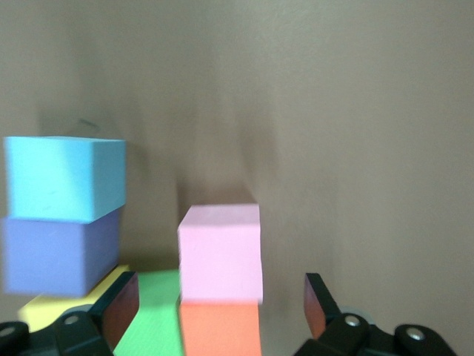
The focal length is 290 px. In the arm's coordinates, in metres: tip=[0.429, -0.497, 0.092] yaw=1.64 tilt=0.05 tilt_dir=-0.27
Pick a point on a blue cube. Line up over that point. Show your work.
Blue cube: pixel (66, 179)
Where the gripper would land: (226, 258)
Error right in the picture ≈ -0.109 m
Error up in the picture ≈ 0.061 m
Picture right, in the arm's axes = (cos(yaw), sin(yaw)) = (cos(1.64), sin(1.64)) = (-0.069, 0.998)
Picture up, in the arm's axes = (-sin(yaw), cos(yaw)) = (-0.998, -0.069)
Move = error right · picture right + error up · picture up = -0.109 · (-0.069, 0.998) + 0.061 · (-0.998, -0.069) = (-0.053, -0.113) m
New position = tip + move = (0.429, -0.497) + (-0.053, -0.113) = (0.376, -0.610) m
Length of the move = √((-0.053)² + (-0.113)²) = 0.125 m
Lined up to begin with (within 0.02 m)? 0.125 ≥ 0.02, so no
